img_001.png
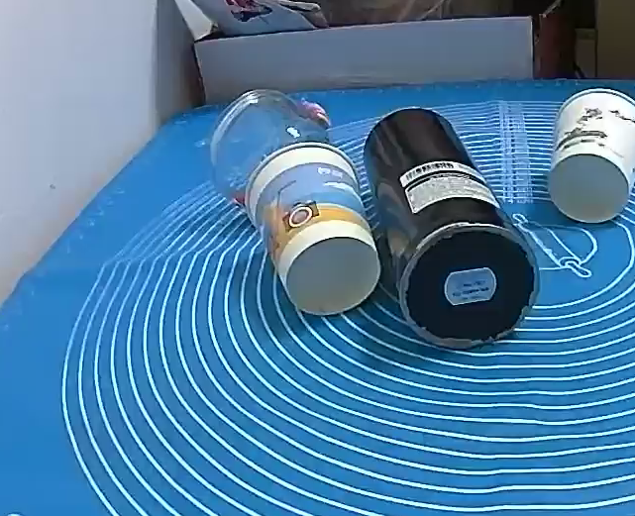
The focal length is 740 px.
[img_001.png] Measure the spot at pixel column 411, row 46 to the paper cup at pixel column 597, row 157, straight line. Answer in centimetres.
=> 35.7
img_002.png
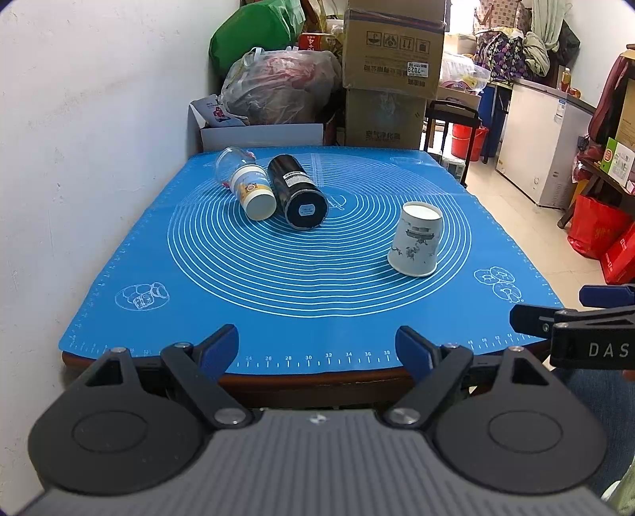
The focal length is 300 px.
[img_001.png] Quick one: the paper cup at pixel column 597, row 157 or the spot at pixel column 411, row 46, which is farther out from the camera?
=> spot at pixel column 411, row 46
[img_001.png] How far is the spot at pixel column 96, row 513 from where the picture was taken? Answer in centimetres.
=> 30.4
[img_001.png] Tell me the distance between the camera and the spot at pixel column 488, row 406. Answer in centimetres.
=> 32.0
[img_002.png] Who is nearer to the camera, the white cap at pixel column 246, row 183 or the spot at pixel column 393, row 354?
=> spot at pixel column 393, row 354
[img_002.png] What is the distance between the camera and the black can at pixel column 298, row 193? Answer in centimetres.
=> 42.2
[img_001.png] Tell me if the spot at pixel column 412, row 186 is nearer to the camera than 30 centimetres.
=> no
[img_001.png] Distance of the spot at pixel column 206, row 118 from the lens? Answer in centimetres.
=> 76.4
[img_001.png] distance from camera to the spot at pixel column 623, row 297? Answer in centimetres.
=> 37.5
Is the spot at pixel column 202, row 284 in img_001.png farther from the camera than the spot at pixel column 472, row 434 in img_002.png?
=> yes
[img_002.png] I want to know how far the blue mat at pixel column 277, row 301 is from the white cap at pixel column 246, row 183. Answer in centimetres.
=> 22.9
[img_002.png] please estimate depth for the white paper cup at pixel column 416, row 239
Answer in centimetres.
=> 35.1
